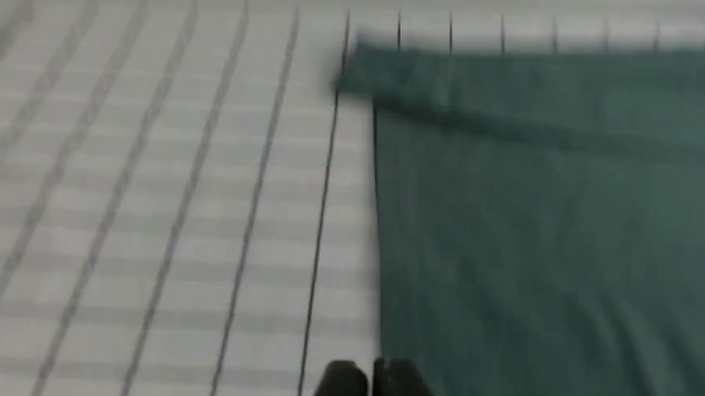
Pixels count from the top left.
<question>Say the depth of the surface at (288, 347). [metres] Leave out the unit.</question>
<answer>0.430</answer>
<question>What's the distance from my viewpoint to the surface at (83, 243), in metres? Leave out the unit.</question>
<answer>0.487</answer>
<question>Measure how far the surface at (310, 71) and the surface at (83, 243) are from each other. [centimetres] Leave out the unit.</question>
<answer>25.8</answer>
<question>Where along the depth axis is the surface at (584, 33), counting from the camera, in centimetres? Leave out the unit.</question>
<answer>70.8</answer>
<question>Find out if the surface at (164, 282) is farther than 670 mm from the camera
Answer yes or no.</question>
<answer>No</answer>
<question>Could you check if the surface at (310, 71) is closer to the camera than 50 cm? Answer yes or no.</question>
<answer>No</answer>
